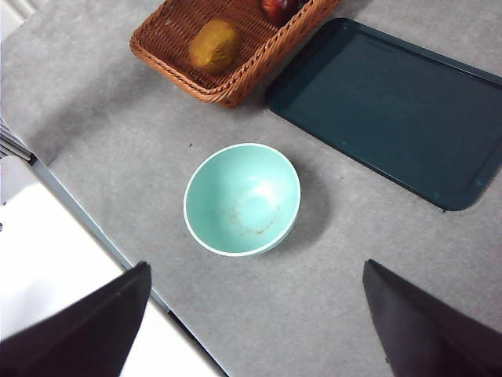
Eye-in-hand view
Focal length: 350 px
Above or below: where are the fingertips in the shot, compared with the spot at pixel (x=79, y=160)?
below
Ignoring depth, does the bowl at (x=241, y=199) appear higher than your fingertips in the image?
yes
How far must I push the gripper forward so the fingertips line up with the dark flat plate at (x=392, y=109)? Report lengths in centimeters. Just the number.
30.3
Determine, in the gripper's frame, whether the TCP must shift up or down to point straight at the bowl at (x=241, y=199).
down
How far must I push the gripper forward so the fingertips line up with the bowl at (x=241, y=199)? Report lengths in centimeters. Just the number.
26.7
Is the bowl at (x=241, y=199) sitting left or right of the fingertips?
left
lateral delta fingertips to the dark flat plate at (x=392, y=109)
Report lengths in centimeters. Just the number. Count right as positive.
15.3
